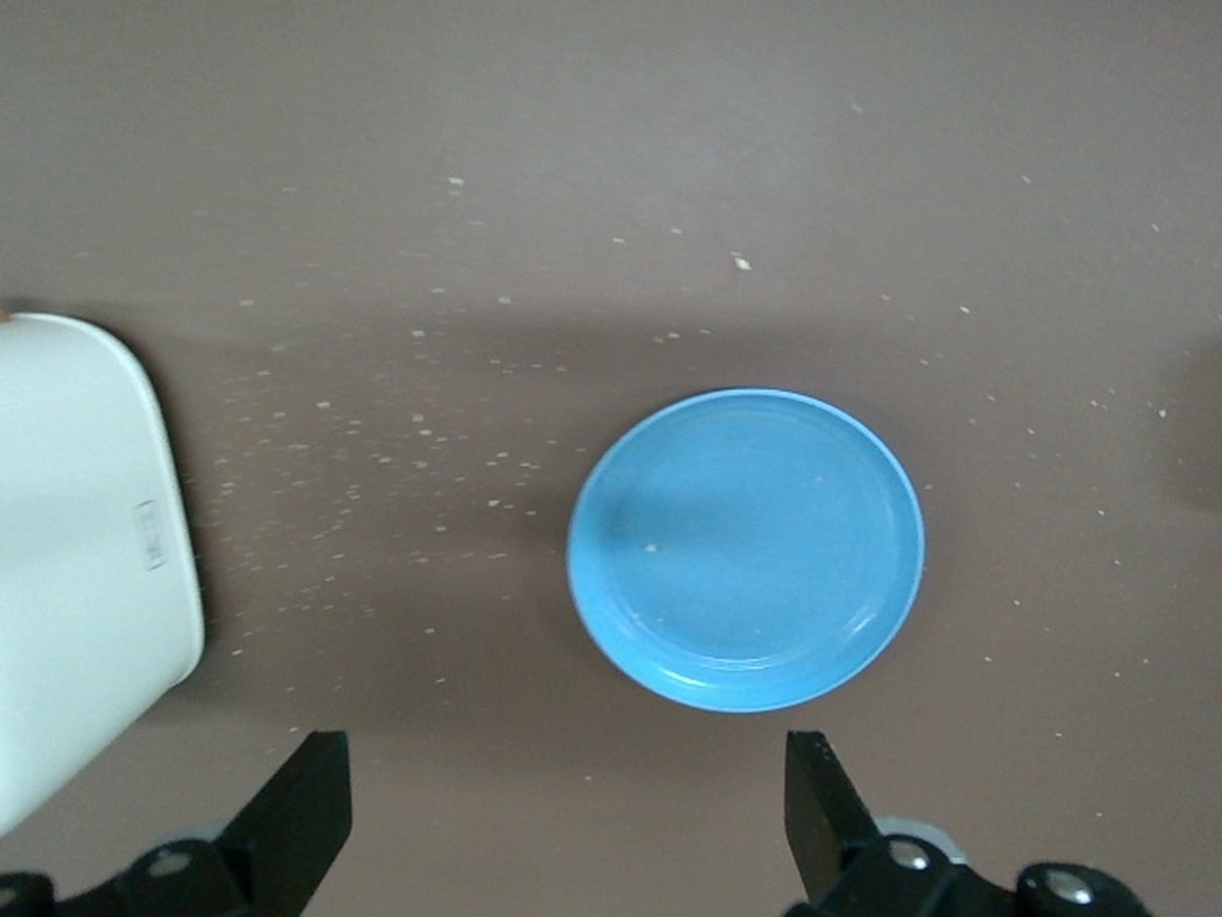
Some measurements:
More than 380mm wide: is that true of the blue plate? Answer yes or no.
No

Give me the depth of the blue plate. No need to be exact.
428mm

